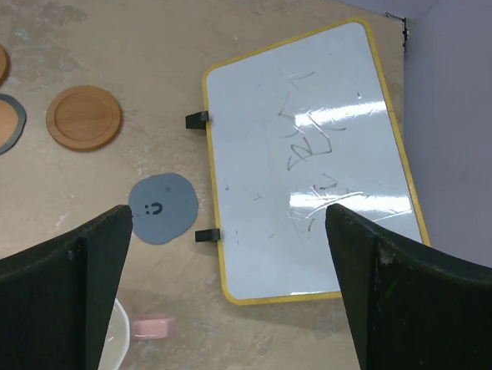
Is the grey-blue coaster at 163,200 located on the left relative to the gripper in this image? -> Yes.
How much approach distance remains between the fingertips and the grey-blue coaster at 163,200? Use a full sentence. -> Ignoring sideways offset, the grey-blue coaster at 163,200 is ahead of the fingertips along the tool axis by 0.147 meters.
